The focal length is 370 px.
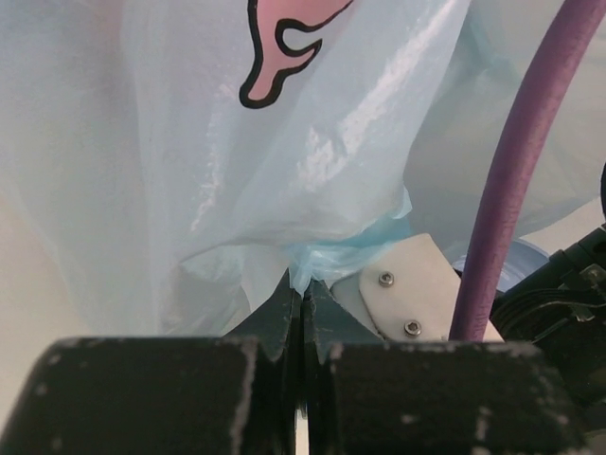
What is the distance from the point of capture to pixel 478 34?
10.94 inches

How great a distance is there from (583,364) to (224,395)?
16.6 centimetres

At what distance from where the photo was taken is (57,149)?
21.7cm

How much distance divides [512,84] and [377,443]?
0.320 m

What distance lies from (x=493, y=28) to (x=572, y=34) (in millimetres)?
254

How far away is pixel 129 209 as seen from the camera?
0.783ft

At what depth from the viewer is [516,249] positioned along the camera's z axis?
288mm

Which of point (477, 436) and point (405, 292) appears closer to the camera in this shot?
point (477, 436)

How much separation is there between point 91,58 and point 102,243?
0.112 metres

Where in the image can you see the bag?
[284,142]

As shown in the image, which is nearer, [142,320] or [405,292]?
[405,292]

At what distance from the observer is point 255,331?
85 mm

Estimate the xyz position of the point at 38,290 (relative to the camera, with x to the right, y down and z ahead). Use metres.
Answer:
(-0.158, 0.038, 0.217)

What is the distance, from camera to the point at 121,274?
241 mm

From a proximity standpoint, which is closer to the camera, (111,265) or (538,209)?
(111,265)

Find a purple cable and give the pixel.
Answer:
(511, 190)

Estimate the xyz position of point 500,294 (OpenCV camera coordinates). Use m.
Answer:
(0.093, 0.032, 0.175)

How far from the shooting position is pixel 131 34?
22.4cm

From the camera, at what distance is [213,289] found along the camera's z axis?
0.256 metres
